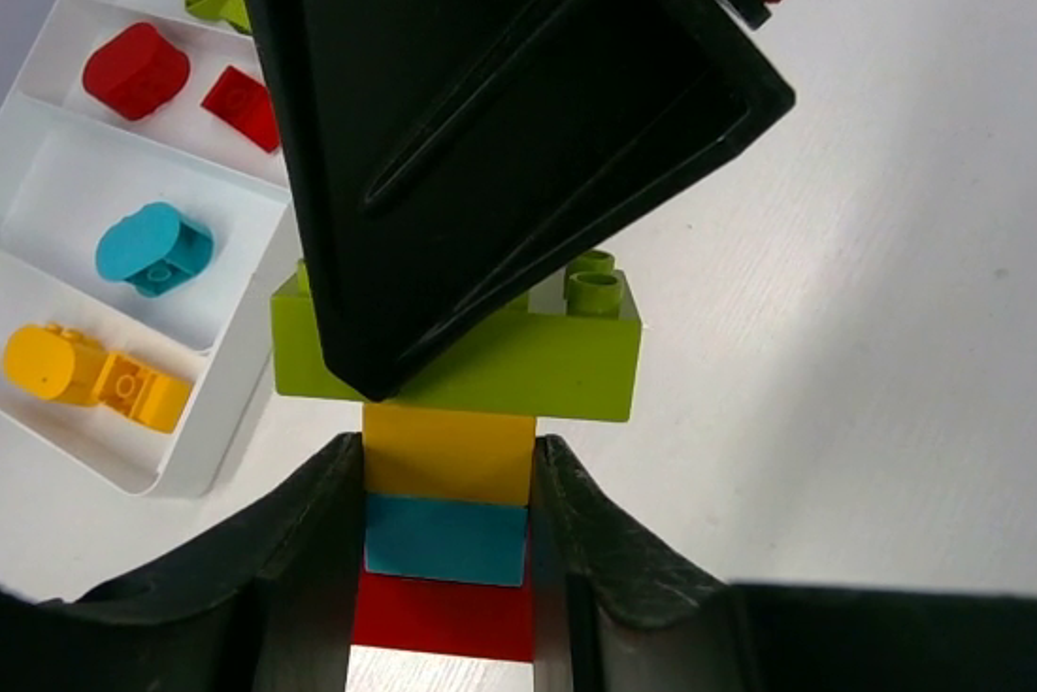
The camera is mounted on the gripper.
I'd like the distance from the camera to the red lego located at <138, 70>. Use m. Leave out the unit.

0.463

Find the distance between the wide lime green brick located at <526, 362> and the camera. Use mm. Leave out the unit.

125

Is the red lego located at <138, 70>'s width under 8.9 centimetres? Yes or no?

yes

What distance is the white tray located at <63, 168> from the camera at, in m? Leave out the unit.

0.513

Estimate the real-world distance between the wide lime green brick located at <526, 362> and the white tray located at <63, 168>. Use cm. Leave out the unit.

50.6

